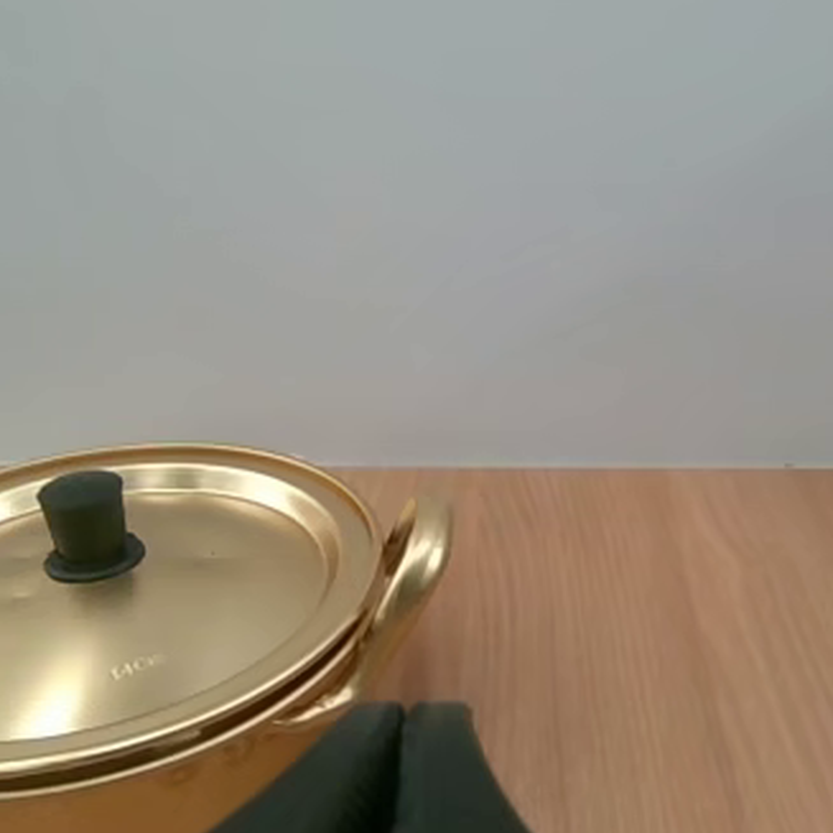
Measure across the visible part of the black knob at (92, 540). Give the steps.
Real size ~ 3.0 cm
Edge pixels: (83, 473), (98, 579)
Size in the image = sqrt((98 - 83)**2 + (579 - 473)**2) = 107 px
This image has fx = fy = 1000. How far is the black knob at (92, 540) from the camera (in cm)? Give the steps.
Distance from the camera = focal length * real size / size in the image = 1000 * 3.0 / 107 = 28.0 cm
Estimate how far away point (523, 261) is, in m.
0.46
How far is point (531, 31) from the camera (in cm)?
40.6
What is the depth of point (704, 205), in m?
0.44
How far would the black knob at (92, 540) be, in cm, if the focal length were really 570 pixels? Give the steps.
Distance from the camera = focal length * real size / size in the image = 570 * 3.0 / 107 = 16.0 cm
